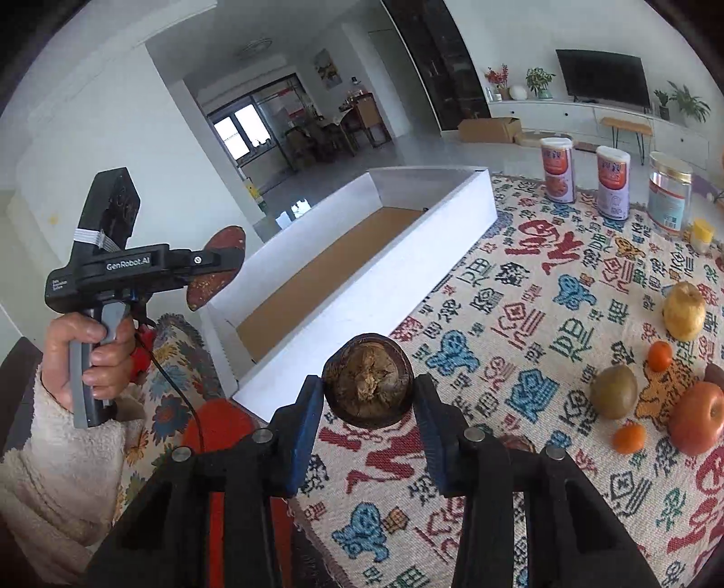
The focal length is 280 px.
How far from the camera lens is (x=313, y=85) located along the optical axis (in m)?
3.98

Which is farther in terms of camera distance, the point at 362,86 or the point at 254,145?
the point at 254,145

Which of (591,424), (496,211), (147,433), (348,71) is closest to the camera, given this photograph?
(591,424)

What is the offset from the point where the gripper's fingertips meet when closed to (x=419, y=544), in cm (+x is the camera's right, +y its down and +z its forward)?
(4.5, 16.5, 4.5)

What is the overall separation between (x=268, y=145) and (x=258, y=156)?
301mm

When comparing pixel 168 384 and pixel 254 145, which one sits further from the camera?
pixel 254 145

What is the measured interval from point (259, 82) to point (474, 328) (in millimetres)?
5838

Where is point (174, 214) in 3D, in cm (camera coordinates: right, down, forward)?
(-135.3, -68.7, 154.5)

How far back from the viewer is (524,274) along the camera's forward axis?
1.099 feet

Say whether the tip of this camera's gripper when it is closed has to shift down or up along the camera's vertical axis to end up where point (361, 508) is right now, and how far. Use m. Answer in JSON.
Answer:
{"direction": "down", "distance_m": 0.152}

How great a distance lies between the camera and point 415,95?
10.826 feet

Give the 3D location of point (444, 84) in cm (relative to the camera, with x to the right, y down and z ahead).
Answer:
(91.1, -263.3, 234.9)

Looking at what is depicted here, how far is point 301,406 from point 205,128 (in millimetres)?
3748

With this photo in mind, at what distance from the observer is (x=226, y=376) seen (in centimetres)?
27.3

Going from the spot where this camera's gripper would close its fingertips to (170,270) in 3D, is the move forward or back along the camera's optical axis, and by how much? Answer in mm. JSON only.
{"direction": "forward", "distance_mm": 37}

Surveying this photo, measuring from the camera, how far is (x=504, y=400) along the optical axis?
0.788 feet

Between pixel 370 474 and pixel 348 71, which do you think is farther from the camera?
pixel 348 71

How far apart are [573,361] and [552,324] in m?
0.06

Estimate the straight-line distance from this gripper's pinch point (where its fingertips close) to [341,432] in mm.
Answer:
191

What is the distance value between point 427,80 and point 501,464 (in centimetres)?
375.9

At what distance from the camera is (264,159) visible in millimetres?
4686

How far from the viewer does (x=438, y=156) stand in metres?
2.46

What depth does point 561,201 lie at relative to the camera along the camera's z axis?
39.8 cm

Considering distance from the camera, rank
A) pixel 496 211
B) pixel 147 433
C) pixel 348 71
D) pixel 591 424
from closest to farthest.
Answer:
pixel 591 424 → pixel 496 211 → pixel 147 433 → pixel 348 71

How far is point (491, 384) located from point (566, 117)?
2.86 m

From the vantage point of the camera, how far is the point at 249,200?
10.196 feet

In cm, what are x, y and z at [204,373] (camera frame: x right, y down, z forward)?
(-61.6, 23.7, 91.6)
